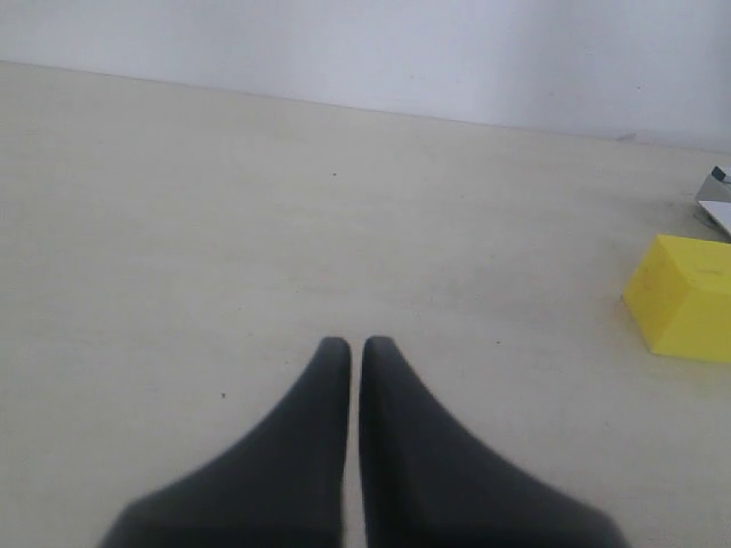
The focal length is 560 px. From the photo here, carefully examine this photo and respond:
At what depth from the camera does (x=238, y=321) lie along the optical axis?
36.0 centimetres

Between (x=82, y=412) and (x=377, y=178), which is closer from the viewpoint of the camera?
(x=82, y=412)

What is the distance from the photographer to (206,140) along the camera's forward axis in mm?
555

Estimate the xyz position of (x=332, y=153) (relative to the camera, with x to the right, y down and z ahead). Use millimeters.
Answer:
(-31, -97, 571)

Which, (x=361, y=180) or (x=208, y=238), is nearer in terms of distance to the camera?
(x=208, y=238)

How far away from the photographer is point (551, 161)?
62.5 centimetres

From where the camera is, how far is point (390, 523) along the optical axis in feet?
0.207

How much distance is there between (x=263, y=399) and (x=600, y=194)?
419 millimetres

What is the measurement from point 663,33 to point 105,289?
61.8cm

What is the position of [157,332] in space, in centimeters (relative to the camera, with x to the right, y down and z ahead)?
(-12.6, 5.1, 34.4)

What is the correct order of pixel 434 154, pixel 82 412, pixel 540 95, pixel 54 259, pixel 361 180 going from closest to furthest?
pixel 82 412 < pixel 54 259 < pixel 361 180 < pixel 434 154 < pixel 540 95

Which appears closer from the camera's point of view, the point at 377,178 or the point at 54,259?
the point at 54,259

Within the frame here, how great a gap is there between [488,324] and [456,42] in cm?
37.1

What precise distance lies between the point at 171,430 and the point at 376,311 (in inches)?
5.97

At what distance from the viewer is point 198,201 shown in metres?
0.467

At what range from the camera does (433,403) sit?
0.089 meters

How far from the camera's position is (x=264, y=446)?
73mm

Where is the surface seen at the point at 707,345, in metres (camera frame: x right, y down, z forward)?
(0.231, 0.065, 0.382)

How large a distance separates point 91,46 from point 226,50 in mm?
148

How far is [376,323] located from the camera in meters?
0.376

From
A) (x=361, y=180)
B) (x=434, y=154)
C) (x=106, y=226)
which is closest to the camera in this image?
(x=106, y=226)

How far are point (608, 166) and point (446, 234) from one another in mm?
273

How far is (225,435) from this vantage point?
0.292 m
